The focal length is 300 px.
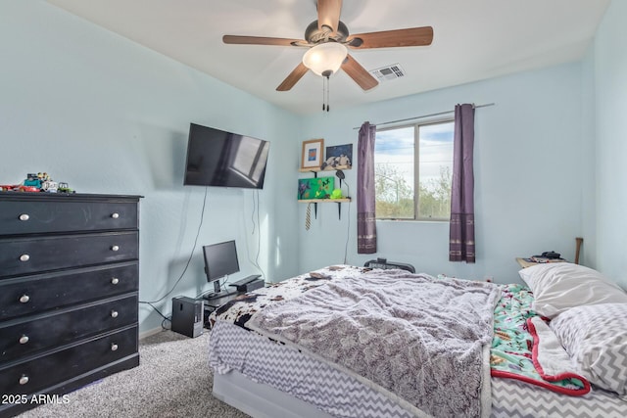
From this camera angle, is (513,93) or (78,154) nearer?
(78,154)

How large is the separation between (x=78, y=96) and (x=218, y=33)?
118cm

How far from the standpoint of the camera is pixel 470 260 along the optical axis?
3.18 metres

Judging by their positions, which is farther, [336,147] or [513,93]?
[336,147]

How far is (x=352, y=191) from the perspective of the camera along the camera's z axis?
4.08 m

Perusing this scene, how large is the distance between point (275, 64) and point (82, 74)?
5.19 feet

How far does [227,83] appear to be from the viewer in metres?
3.42

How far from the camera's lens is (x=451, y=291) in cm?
204

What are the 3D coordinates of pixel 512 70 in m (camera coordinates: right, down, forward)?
(2.01, -1.39, 3.01)

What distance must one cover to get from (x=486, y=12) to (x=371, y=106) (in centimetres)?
189

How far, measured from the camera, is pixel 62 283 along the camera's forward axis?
6.11ft

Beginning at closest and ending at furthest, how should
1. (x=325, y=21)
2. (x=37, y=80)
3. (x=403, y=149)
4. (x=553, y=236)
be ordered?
(x=325, y=21) < (x=37, y=80) < (x=553, y=236) < (x=403, y=149)

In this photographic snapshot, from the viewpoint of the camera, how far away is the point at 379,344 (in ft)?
4.21

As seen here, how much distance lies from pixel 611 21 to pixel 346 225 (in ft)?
9.94

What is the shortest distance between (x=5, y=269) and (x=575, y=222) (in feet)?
14.3

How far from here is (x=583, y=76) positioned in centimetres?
277

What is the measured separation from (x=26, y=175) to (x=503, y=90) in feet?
13.8

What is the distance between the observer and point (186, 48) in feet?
8.77

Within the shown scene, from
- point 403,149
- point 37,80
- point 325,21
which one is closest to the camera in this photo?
point 325,21

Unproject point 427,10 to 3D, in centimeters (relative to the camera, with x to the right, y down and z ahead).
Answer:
(81, -141, 211)

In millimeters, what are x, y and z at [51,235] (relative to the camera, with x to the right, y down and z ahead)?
(-1592, 161, 1815)

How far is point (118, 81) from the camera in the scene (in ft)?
8.28
